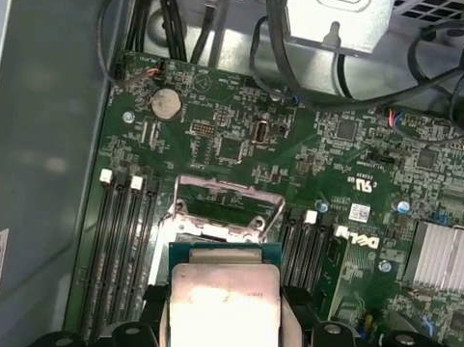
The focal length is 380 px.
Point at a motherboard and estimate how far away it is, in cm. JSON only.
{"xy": [392, 228], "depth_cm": 26.4}
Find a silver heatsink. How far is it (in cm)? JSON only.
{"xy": [448, 257], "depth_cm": 25.4}
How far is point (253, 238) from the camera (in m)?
0.259
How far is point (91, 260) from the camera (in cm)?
26.7
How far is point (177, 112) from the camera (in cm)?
25.9
